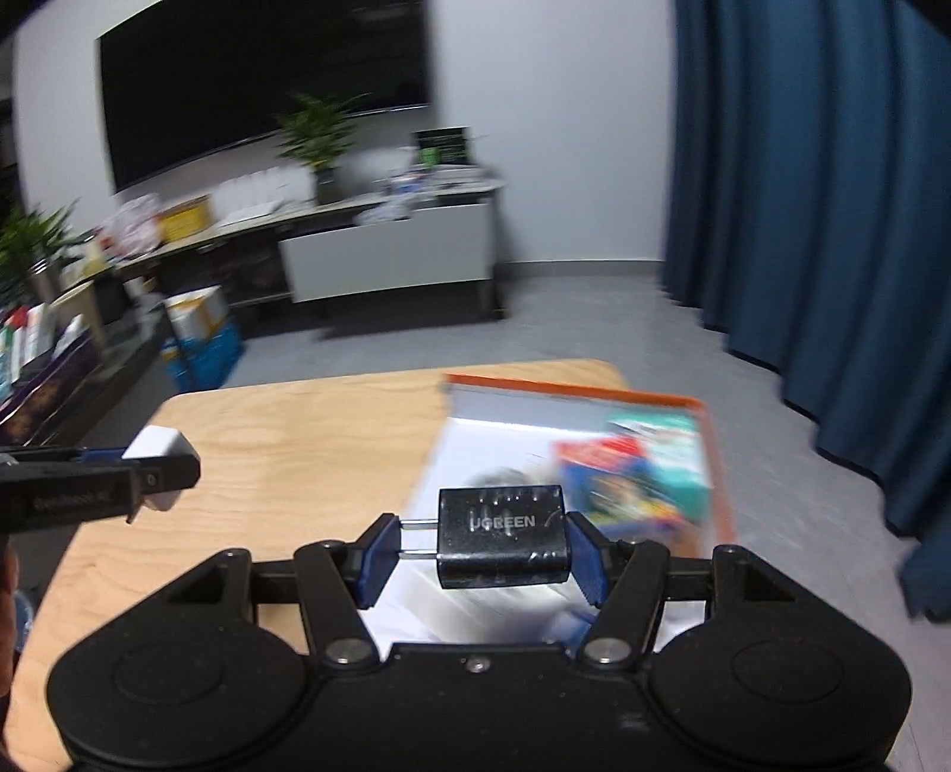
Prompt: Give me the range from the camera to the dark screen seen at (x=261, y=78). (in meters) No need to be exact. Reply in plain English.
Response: 1.10 meters or so.

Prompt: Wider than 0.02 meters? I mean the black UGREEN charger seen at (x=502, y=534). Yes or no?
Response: Yes

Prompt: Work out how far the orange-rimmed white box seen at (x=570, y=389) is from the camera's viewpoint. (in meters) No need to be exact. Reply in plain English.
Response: Roughly 0.39 meters from the viewpoint.

